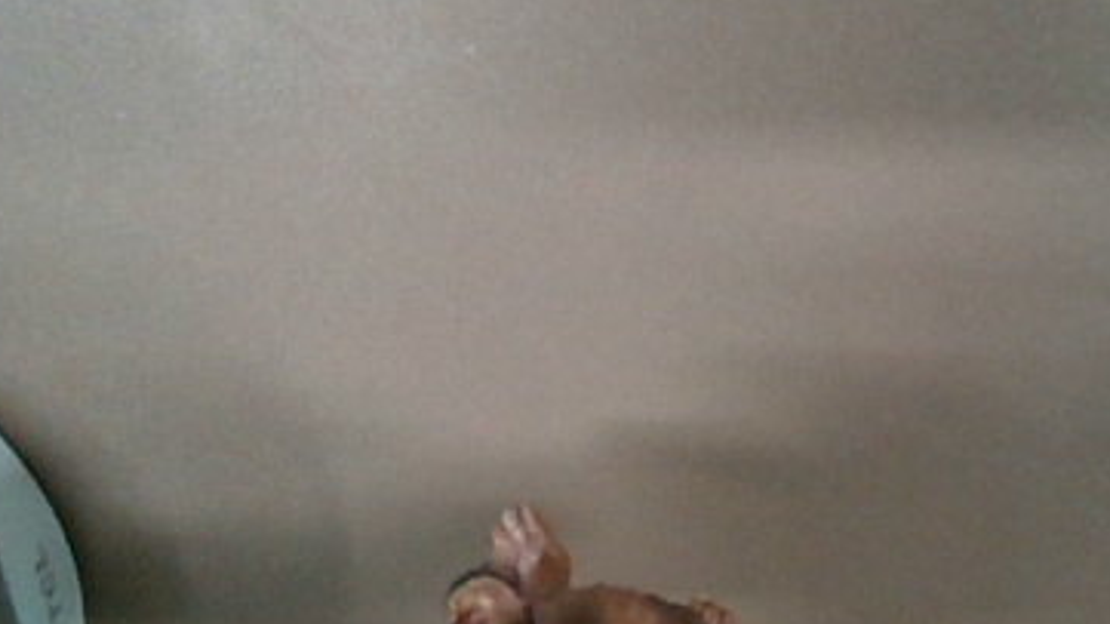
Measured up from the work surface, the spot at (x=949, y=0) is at 0.0 in.
